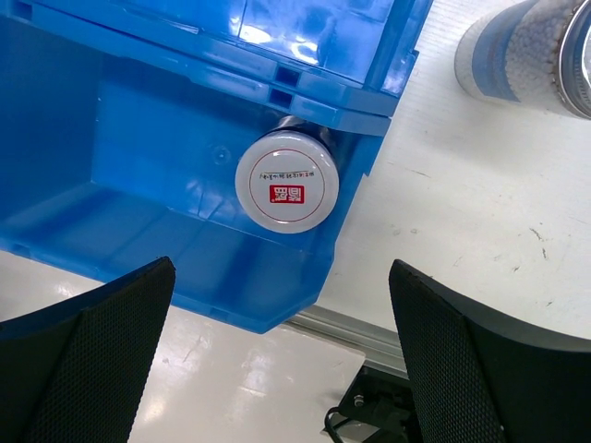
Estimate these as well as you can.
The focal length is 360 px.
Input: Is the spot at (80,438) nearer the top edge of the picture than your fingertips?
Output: No.
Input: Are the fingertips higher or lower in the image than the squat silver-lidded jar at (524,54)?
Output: The fingertips are lower in the image.
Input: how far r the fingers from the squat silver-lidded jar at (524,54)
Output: Something like 0.147 metres.
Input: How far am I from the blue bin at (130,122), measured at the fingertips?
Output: Around 0.226 metres, I'd say.
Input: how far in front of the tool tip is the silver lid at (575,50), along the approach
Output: Around 0.053 metres forward.
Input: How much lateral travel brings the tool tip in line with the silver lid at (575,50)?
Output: From here, 0.109 metres to the right.
